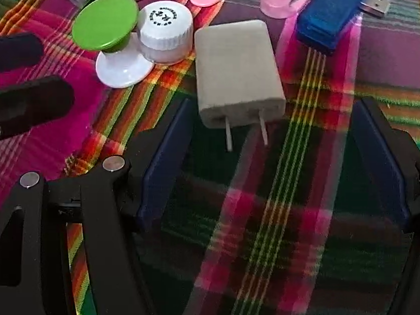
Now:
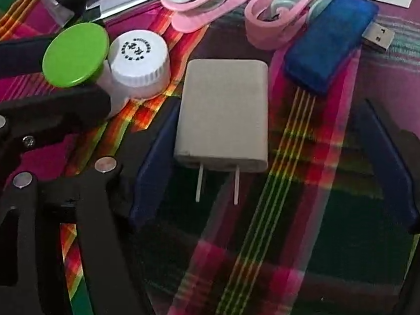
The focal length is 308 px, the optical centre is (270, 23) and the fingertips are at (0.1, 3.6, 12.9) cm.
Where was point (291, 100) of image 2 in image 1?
[304, 58]
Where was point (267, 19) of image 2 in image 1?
out of view
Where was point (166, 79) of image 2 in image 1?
[190, 44]
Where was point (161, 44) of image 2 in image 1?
[185, 11]
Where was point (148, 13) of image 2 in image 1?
out of view
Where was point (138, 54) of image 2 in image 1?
[165, 20]
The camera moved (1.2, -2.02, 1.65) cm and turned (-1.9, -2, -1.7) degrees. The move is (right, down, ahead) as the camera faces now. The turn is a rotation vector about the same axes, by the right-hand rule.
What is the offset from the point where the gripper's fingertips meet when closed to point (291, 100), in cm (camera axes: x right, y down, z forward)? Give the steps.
In image 1: (304, 58)
Lens distortion: small
Without the rotation = (304, 58) rotated by (1.9, 2, 1.7) degrees = (314, 49)
Parallax in y = 49 - 100 = -51 px
Pixels from centre = 49 - 23 = 26 px
Depth = (focal length * move down - pixels from centre * move ahead) / parallax = (308 * (-2.02) - 26 * 1.65) / (-51) = (-622.16 - 42.9) / (-51) = -665.06 / (-51) = 13.0 cm
Right of the camera = (x - centre x) * depth / focal length = (291 - 270) * 13.0 / 308 = 0.9 cm
Down from the camera = (y - centre y) * depth / focal length = (100 - 23) * 13.0 / 308 = 3.2 cm
From the fingertips = (right, down, depth) - fingertips = (0.9, 3.2, 13.0) - (0.1, 3.6, 12.9) = (0.8, -0.4, 0.1) cm
Would the fingertips close on that exact spot? yes
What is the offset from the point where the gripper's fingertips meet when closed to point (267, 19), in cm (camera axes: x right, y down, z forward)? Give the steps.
In image 1: out of view, so can't triangulate
Depth by eye ~ 13.9 cm
Right of the camera = (x - centre x) * depth / focal length = (267 - 270) * 13.9 / 308 = -0.1 cm
Down from the camera = (y - centre y) * depth / focal length = (19 - 23) * 13.9 / 308 = -0.2 cm
From the fingertips = (right, down, depth) - fingertips = (-0.1, -0.2, 13.9) - (0.1, 3.6, 12.9) = (-0.2, -3.8, 1.0) cm
Would the fingertips close on that exact spot? no
